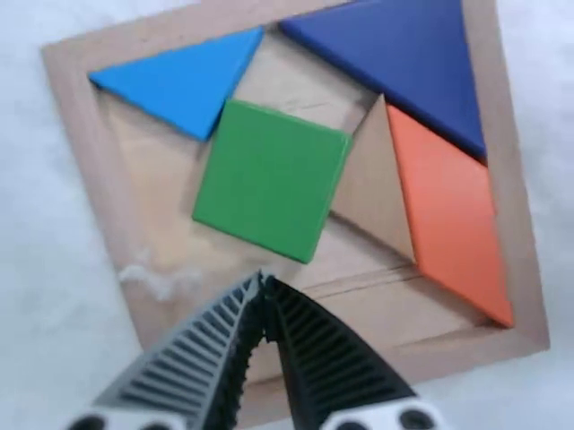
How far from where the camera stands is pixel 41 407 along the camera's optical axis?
0.129m

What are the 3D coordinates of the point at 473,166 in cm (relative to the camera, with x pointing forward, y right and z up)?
(11.5, 5.3, 1.4)

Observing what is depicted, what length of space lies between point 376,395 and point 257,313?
0.147 ft

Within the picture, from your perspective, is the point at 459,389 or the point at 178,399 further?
the point at 459,389

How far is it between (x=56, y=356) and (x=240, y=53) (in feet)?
0.352

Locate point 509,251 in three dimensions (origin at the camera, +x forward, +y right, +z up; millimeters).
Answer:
(119, 65, -10)

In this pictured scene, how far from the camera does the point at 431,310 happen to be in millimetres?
126

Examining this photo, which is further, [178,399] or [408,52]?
[408,52]

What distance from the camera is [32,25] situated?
0.113 meters

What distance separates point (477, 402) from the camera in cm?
13.3

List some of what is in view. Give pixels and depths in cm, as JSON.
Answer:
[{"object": "light blue triangle", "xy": [184, 81], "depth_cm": 10.8}, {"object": "green square", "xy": [270, 180], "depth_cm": 11.3}, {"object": "square wooden tray", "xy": [94, 180], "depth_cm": 11.5}]

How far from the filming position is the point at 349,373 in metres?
0.086

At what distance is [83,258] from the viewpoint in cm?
12.2

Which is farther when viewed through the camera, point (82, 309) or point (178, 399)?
point (82, 309)

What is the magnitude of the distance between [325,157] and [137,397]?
72 millimetres

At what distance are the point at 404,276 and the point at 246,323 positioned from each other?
2.01 inches

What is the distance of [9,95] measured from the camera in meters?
0.115

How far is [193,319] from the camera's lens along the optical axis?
0.329 ft
